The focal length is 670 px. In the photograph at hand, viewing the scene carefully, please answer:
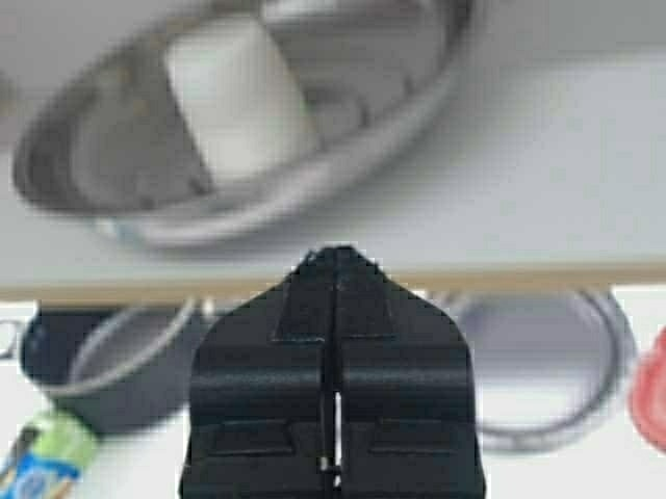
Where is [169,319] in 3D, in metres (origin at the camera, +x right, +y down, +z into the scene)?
(-0.249, 0.108, 0.859)

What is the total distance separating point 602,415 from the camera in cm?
58.2

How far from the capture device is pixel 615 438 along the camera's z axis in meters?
0.568

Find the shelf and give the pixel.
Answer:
(553, 177)

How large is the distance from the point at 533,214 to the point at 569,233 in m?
0.021

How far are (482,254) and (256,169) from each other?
0.149 meters

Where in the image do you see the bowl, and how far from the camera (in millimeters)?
(239, 114), 373 millimeters

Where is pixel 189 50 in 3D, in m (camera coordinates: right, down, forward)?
(-0.099, -0.106, 0.382)

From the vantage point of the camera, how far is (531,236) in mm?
292

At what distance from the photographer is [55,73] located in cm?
65.9

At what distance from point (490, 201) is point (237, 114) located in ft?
0.494

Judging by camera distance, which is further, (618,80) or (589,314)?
(589,314)

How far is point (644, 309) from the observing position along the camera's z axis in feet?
2.128

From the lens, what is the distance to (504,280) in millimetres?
286

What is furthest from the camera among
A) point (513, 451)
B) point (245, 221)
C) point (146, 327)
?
point (146, 327)

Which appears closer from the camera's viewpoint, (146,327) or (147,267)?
(147,267)

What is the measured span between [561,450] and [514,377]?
8.1 centimetres

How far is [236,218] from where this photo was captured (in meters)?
0.304

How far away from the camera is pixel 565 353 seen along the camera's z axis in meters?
0.631
